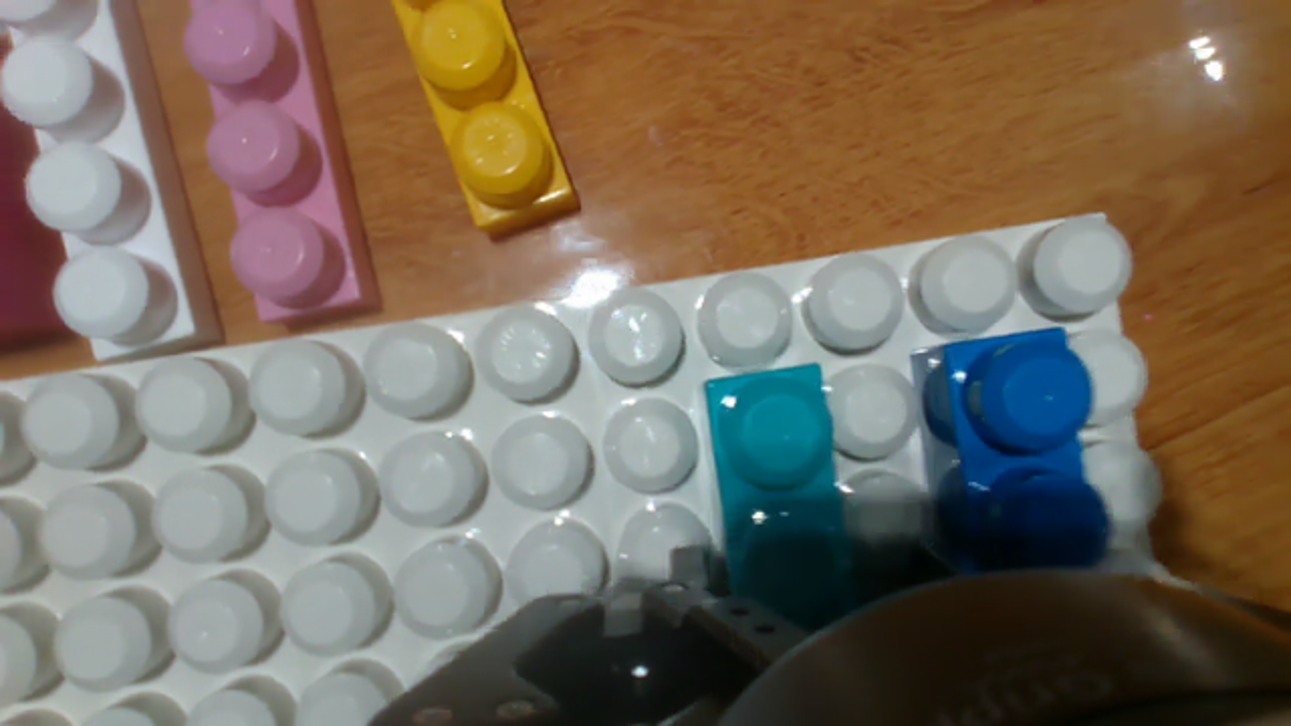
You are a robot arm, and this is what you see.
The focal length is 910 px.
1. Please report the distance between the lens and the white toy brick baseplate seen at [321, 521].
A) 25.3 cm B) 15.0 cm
A) 25.3 cm
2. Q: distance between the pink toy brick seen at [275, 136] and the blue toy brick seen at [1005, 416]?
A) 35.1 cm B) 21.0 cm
B) 21.0 cm
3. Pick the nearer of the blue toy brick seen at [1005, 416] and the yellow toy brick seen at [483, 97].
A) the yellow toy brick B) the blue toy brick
B) the blue toy brick
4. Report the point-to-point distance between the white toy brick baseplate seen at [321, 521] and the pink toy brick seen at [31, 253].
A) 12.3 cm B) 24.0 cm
A) 12.3 cm
